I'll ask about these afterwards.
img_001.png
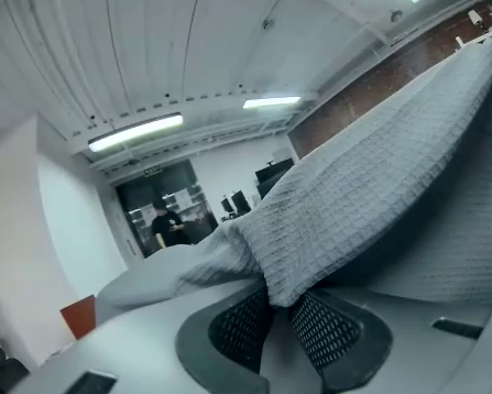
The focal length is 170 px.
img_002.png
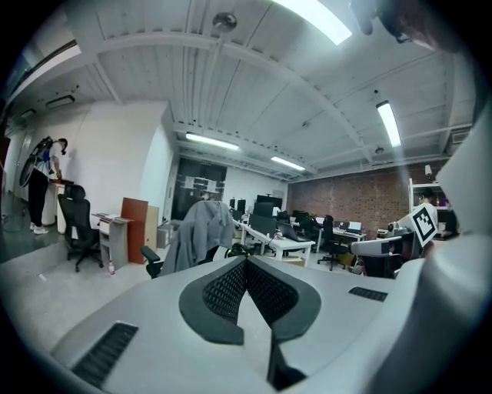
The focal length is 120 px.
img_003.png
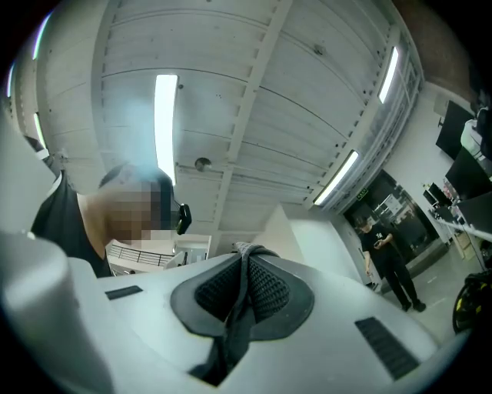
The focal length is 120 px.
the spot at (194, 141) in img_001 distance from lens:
13.1 ft
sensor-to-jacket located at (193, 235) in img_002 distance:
2.1 ft
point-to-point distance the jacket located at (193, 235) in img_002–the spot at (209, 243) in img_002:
0.4 ft
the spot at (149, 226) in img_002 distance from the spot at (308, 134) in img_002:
12.4 ft
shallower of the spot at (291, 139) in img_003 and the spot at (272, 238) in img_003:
the spot at (291, 139) in img_003
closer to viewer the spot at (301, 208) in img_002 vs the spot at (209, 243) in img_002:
the spot at (209, 243) in img_002
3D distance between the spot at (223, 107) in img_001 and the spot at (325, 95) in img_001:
8.7 ft
